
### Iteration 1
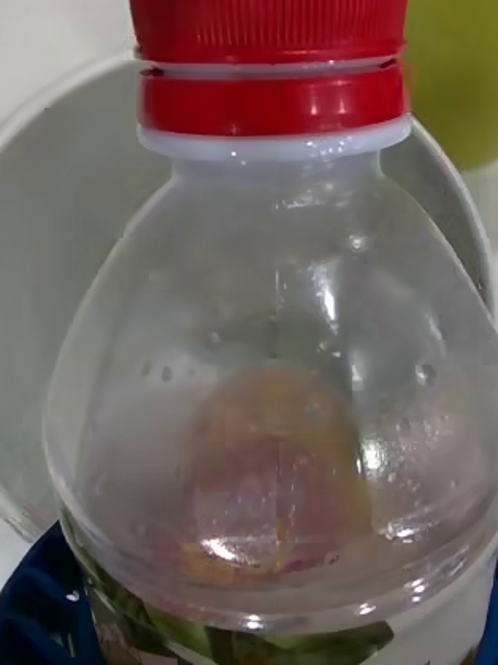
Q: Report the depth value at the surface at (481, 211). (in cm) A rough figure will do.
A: 48
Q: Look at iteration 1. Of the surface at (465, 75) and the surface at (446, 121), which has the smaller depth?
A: surface at (465, 75)

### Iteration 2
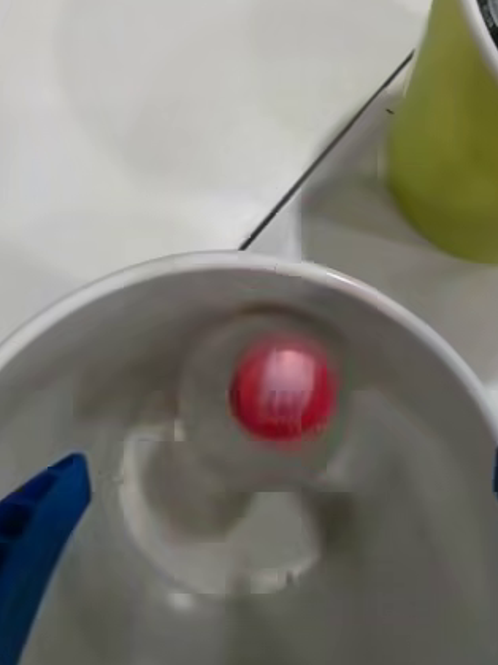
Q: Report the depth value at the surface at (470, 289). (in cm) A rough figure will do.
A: 44
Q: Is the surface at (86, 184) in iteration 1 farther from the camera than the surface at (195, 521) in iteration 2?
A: nope
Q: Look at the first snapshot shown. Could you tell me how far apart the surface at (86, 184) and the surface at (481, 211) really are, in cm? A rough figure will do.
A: 33
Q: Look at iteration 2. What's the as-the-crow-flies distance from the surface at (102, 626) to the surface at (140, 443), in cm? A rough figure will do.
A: 10
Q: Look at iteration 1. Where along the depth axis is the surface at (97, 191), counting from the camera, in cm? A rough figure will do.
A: 29
